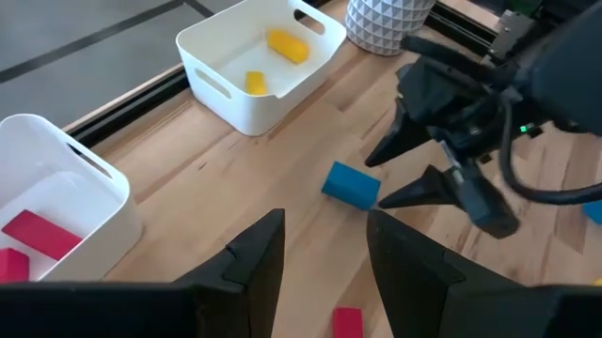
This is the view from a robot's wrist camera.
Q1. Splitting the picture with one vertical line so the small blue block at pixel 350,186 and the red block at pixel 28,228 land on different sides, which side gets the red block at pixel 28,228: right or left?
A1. Left.

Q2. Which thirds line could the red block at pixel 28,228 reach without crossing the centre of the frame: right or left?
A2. Left.

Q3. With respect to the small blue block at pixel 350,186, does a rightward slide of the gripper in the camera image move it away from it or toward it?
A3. Toward it.

